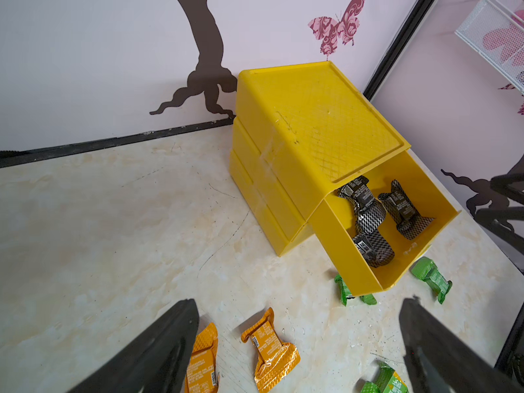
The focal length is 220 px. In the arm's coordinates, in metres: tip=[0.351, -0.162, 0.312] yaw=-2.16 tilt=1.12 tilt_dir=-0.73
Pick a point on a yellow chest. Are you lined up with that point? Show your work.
Yellow chest: at (316, 112)
Going straight down, the gripper lands at: (238, 346)
Error right in the picture: about 0.055 m
Error up in the picture: about 0.246 m
Picture right, in the arm's axes = (cos(yaw), sin(yaw)) = (cos(-2.16), sin(-2.16)) = (-0.556, -0.831)
Picture up, in the arm's axes = (-sin(yaw), cos(yaw)) = (0.831, -0.556)
Move = error right * picture right + error up * picture up = 0.055 * (-0.556, -0.831) + 0.246 * (0.831, -0.556) = (0.174, -0.182) m
Goal = tip + move = (0.351, -0.162) + (0.174, -0.182) = (0.525, -0.344) m
Length of the move = sqrt(0.174^2 + (-0.182)^2) = 0.252 m
Lined up (within 0.02 m)? 0.252 >= 0.02, so no
